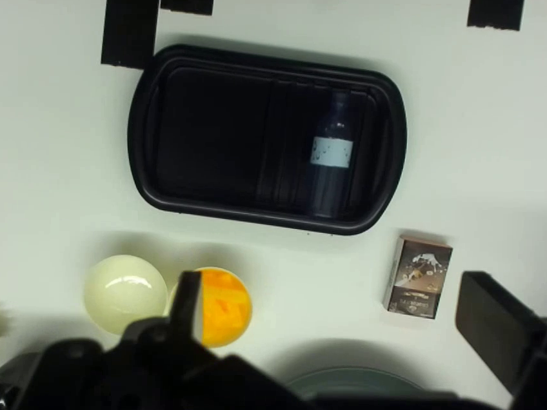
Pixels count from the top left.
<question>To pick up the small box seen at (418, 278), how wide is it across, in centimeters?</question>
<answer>Around 5.1 centimeters across.</answer>
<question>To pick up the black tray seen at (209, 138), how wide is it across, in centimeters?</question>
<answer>Around 15.4 centimeters across.</answer>
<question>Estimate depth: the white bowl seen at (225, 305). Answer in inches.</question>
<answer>It's 18.5 inches away.</answer>
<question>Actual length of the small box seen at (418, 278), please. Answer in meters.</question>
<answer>Roughly 0.078 meters.</answer>
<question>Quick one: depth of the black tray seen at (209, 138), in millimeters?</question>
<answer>467 millimeters, roughly.</answer>
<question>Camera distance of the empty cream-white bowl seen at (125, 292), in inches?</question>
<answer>It's roughly 19.0 inches from the lens.</answer>
